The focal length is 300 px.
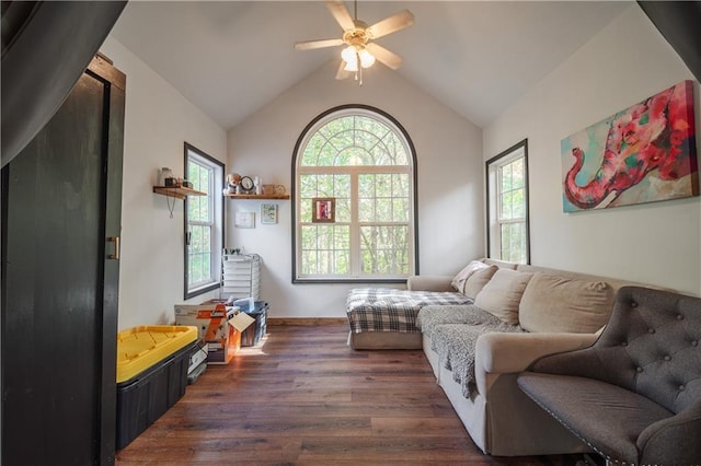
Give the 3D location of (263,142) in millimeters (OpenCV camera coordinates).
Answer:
(-1142, -1186, 3924)

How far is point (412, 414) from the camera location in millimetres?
1944

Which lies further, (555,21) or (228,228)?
(228,228)

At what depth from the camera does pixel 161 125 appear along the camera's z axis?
261cm

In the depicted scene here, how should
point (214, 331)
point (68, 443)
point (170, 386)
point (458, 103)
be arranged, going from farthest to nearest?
1. point (458, 103)
2. point (214, 331)
3. point (170, 386)
4. point (68, 443)

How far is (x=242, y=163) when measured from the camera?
3.91m

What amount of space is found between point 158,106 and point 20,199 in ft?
6.27

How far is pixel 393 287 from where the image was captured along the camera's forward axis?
392cm

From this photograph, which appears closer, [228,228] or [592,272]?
[592,272]

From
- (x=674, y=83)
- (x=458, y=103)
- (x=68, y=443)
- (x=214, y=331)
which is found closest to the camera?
(x=68, y=443)

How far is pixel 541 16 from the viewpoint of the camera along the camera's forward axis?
7.07 ft

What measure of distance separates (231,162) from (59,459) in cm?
332

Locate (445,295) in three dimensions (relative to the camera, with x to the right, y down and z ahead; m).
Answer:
(1.06, 0.71, 3.35)

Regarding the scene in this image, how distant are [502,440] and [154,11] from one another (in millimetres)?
3438

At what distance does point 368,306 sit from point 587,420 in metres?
2.02

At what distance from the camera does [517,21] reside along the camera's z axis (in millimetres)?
2277

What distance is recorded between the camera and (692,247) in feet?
4.85

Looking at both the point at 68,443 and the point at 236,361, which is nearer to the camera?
the point at 68,443

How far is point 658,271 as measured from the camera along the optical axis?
164 cm

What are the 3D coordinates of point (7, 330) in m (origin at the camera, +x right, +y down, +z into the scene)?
(-1.11, 0.32, 0.97)

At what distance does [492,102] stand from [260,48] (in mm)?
2521

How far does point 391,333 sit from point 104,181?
2.56 meters

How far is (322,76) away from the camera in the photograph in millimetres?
3910
